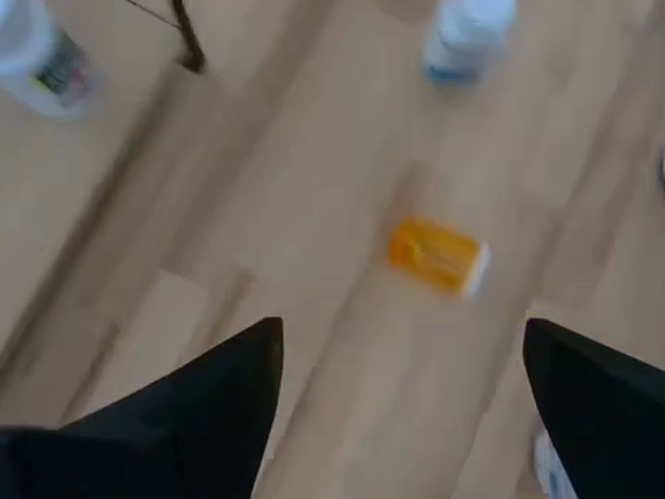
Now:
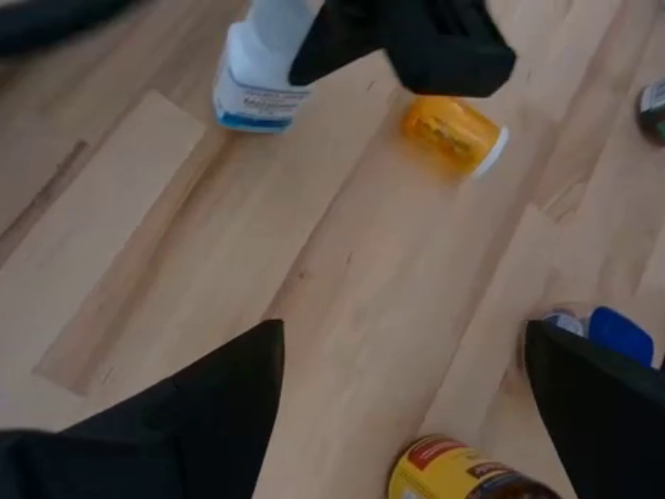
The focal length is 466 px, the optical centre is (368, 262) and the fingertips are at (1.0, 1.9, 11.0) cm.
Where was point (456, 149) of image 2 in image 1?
[441, 276]
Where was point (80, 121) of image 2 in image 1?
[113, 304]
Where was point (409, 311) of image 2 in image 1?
[416, 425]
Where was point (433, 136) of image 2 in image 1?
[419, 263]
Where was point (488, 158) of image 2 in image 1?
[472, 279]
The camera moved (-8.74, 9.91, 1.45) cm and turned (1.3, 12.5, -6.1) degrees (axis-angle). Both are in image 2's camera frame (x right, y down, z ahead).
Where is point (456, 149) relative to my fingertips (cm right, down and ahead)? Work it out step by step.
In image 1: (441, 276)
Lens distortion: small
With the camera's turn undone = (441, 276) rotated by (-1.3, -12.5, 6.1) degrees = (336, 289)
Parallax in y = 289 - 149 = 140 px
Pixels from centre = 289 - 262 = 27 px
Depth = (focal length * move down - pixels from centre * move ahead) / parallax = (466 * 9.91 - 27 * 1.45) / 140 = (4618.06 - 39.15) / 140 = 4578.91 / 140 = 32.7 cm
Right of the camera = (x - centre x) * depth / focal length = (456 - 368) * 32.7 / 466 = 6.2 cm
Down from the camera = (y - centre y) * depth / focal length = (149 - 262) * 32.7 / 466 = -7.9 cm
Offset = (right, down, depth) - fingertips = (6.2, -7.9, 32.7) - (1.0, 1.9, 11.0) = (5.2, -9.8, 21.7) cm
Between the fingers? no
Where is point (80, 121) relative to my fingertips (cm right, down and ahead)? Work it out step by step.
In image 1: (113, 304)
Lens distortion: small
With the camera's turn undone = (113, 304) rotated by (-1.3, -12.5, 6.1) degrees = (-45, 285)
Parallax in y = 285 - 121 = 164 px
Pixels from centre = 285 - 262 = 23 px
Depth = (focal length * move down - pixels from centre * move ahead) / parallax = (466 * 9.91 - 23 * 1.45) / 164 = (4618.06 - 33.35) / 164 = 4584.71 / 164 = 28.0 cm
Right of the camera ~ -17.5 cm
Down from the camera ~ -8.6 cm
Offset = (right, down, depth) - fingertips = (-17.5, -8.6, 28.0) - (1.0, 1.9, 11.0) = (-18.5, -10.5, 17.0) cm
Between the fingers? no
